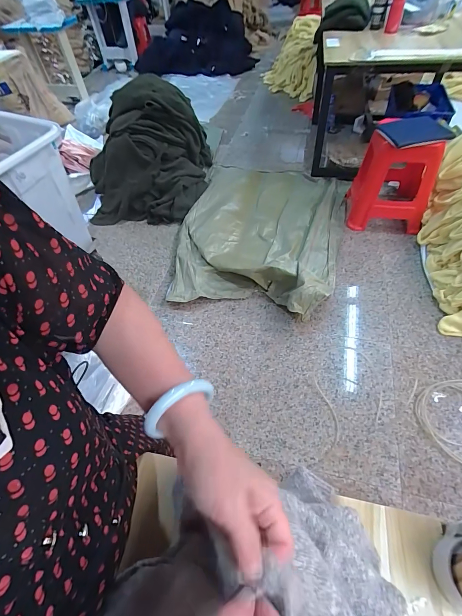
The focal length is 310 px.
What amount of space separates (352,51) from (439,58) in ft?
1.539

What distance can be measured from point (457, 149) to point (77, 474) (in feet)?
7.481

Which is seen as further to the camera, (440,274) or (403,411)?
(440,274)

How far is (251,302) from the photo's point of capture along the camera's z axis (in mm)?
1589

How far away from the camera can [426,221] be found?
174.9 centimetres

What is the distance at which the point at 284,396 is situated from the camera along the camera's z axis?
4.232 ft

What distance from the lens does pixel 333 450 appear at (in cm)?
114.6

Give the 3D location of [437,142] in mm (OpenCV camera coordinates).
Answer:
(989, -795, 1466)

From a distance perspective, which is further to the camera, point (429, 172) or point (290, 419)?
point (429, 172)

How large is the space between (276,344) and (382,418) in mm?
521

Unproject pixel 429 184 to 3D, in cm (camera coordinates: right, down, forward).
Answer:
(108.6, -67.8, 167.6)

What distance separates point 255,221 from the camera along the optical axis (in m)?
1.951

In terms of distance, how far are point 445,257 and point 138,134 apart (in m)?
1.885

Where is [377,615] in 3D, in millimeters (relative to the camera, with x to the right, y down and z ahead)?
(157, 328, 327)

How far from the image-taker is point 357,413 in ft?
3.995

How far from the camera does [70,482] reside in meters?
0.231

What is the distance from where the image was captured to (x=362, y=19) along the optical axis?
191.2cm

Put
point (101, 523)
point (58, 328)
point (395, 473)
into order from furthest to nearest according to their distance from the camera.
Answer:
point (395, 473)
point (101, 523)
point (58, 328)

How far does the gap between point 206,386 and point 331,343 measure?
1241 millimetres

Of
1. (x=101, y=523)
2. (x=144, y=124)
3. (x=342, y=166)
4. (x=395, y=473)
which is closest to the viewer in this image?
(x=101, y=523)

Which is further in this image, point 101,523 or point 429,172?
point 429,172

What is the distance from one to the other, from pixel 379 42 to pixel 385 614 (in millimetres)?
2697

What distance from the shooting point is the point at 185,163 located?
2.074m
